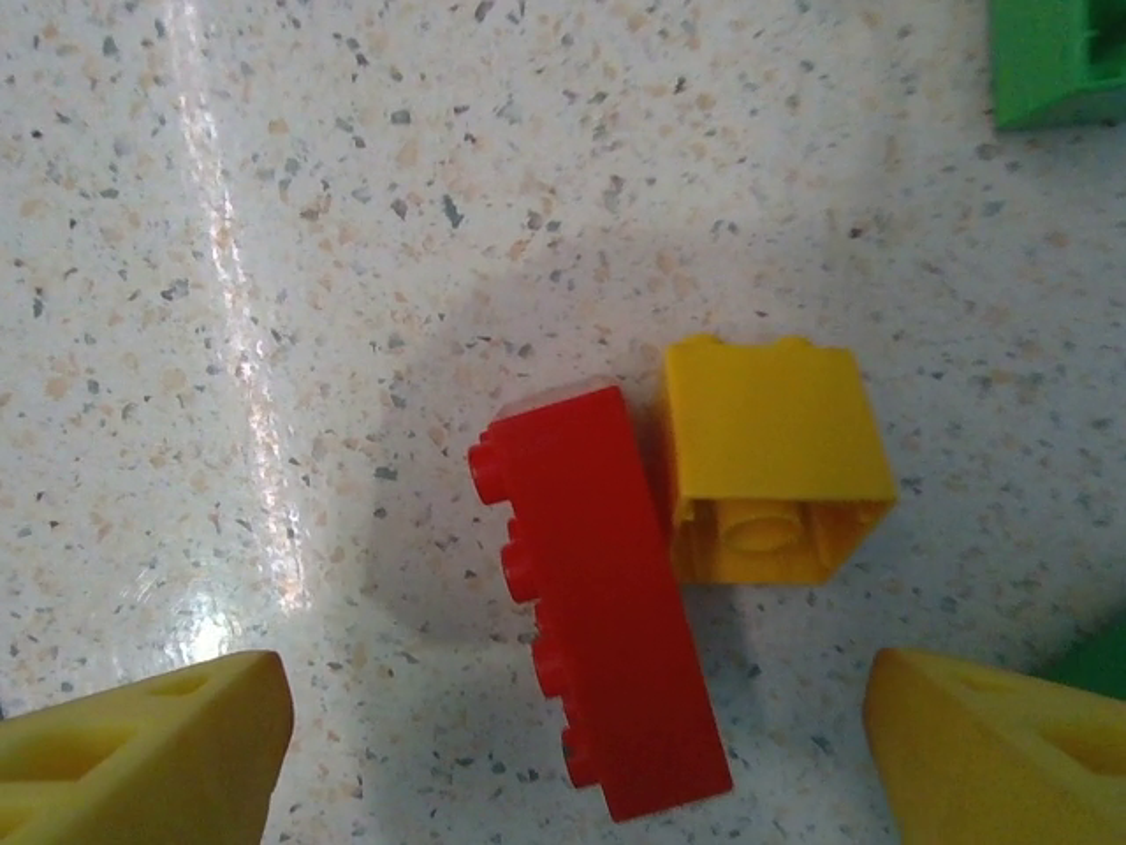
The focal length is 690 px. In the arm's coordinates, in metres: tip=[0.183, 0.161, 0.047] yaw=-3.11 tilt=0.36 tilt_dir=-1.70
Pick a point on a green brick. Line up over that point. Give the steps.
Green brick: pixel (1058, 48)
Spot straight below the gripper: (573, 669)
Error right in the image: about 0.074 m
Error up in the image: about 0.090 m
Image right, in the arm's axes = (cos(yaw), sin(yaw)) = (cos(-3.11), sin(-3.11)) = (-1.000, -0.032)
Image up, in the arm's axes = (-sin(yaw), cos(yaw)) = (0.032, -1.000)
Move = error right * image right + error up * image up = 0.074 * (-1.000, -0.032) + 0.090 * (0.032, -1.000) = (-0.071, -0.092) m
Target = tip + move = (0.183, 0.161) + (-0.071, -0.092) = (0.112, 0.069) m
Distance to move = sqrt((-0.071)^2 + (-0.092)^2) = 0.116 m
Lined up before moving (within 0.02 m)? 0.116 >= 0.02, so no
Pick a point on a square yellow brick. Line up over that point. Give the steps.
Square yellow brick: pixel (776, 462)
Spot straight below the gripper: (573, 669)
Error right in the image: about 0.030 m
Error up in the image: about 0.029 m
Image right, in the arm's axes = (cos(yaw), sin(yaw)) = (cos(-3.11), sin(-3.11)) = (-1.000, -0.032)
Image up, in the arm's axes = (-sin(yaw), cos(yaw)) = (0.032, -1.000)
Move = error right * image right + error up * image up = 0.030 * (-1.000, -0.032) + 0.029 * (0.032, -1.000) = (-0.029, -0.030) m
Target = tip + move = (0.183, 0.161) + (-0.029, -0.030) = (0.154, 0.131) m
Distance to move = sqrt((-0.029)^2 + (-0.030)^2) = 0.042 m
Lined up before moving (within 0.02 m)? 0.042 >= 0.02, so no
